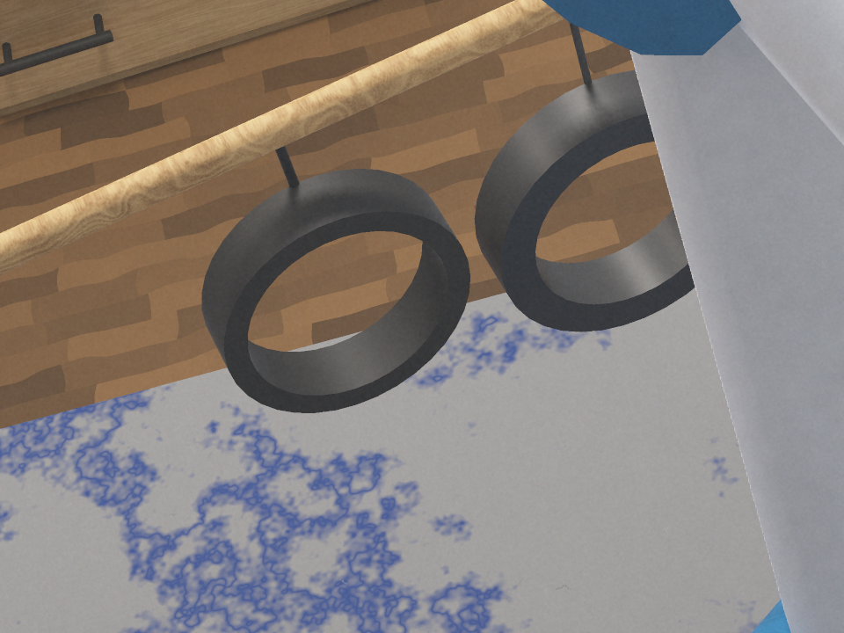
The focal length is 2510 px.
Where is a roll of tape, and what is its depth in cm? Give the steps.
Position in the image: (305, 230)
Edge pixels: (218, 348), (452, 231)
Apparent span = √((452 − 218)² + (348 − 231)²) = 262 px
Actual span ≈ 9.1 cm
Depth = focal length × actual span ÷ apparent span = 2510 × 9.1 ÷ 262 = 87.2 cm
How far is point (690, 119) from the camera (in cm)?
62.7
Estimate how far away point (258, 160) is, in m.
2.217
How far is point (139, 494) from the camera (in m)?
1.200
